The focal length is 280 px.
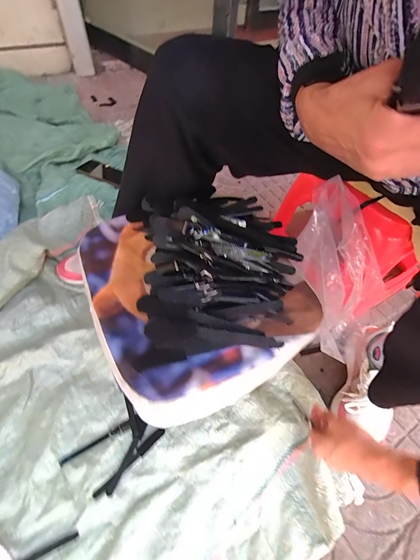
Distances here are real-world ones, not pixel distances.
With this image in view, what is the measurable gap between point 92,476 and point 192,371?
307mm

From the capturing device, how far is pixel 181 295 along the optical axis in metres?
0.273

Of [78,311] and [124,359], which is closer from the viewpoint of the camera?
[124,359]

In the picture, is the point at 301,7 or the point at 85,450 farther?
the point at 85,450

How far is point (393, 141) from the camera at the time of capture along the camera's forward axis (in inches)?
7.03

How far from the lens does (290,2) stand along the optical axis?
0.956 ft

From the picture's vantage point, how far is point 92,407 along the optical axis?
490 mm

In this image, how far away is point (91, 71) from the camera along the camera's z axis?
1308mm

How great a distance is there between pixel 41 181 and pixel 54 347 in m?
0.525

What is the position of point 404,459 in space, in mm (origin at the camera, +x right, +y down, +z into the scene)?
(197, 182, 279)

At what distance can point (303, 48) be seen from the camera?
26.7 centimetres

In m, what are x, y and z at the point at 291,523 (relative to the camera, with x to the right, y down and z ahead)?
(0.123, 0.367, 0.419)

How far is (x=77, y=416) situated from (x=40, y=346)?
14.8 cm

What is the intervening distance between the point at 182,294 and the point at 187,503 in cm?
36.0

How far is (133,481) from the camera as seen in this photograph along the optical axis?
440 mm

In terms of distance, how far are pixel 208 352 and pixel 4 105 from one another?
1.175m

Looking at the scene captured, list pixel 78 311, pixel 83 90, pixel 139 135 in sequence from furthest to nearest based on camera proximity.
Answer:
pixel 83 90 → pixel 78 311 → pixel 139 135

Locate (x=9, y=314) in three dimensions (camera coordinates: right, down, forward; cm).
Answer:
(-39.4, 6.8, 54.3)

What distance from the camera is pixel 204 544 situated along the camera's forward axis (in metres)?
0.401

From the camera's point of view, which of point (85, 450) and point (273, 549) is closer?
point (273, 549)

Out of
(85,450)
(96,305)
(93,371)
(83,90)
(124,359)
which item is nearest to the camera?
(124,359)

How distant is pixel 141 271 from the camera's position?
0.352 meters

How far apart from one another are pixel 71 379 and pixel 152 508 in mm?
254
